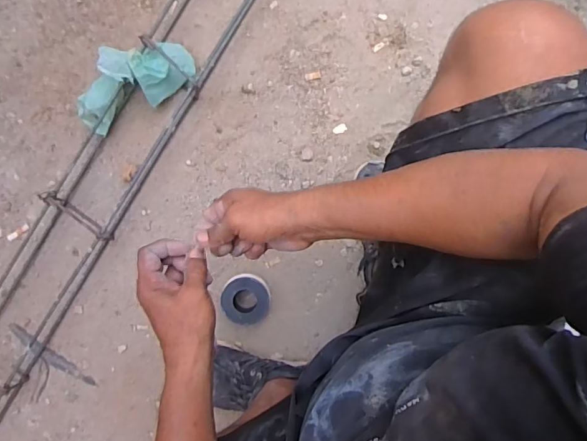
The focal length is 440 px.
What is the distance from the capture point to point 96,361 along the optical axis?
2.594 ft

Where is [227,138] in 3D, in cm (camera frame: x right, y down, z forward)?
(-11.8, -14.5, 78.5)

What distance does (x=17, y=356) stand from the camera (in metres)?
0.79

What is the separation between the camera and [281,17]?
0.77 m

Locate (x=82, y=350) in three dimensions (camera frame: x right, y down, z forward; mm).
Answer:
(-377, 233, 789)

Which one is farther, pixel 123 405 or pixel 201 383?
pixel 123 405

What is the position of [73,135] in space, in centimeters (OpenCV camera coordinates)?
(-38.4, -14.8, 77.5)

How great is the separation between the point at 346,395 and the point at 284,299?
40.6 cm

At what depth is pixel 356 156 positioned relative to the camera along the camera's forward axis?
789mm

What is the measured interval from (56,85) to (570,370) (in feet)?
2.75

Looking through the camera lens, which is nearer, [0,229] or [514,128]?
[514,128]

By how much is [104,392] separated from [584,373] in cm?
80.4

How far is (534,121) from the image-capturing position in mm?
393

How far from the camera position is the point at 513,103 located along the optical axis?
39.3 cm

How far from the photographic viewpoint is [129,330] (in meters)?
0.80

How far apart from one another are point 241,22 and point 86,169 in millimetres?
369

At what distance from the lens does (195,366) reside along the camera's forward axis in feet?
1.45

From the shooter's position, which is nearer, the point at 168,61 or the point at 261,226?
the point at 261,226

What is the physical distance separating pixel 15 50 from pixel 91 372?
1.882ft

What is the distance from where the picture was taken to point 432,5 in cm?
77.3

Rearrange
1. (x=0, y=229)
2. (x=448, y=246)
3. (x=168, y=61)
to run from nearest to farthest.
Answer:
(x=448, y=246), (x=168, y=61), (x=0, y=229)

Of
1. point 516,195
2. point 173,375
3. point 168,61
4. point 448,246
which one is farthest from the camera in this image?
point 168,61

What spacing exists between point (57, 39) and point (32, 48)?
0.152 feet
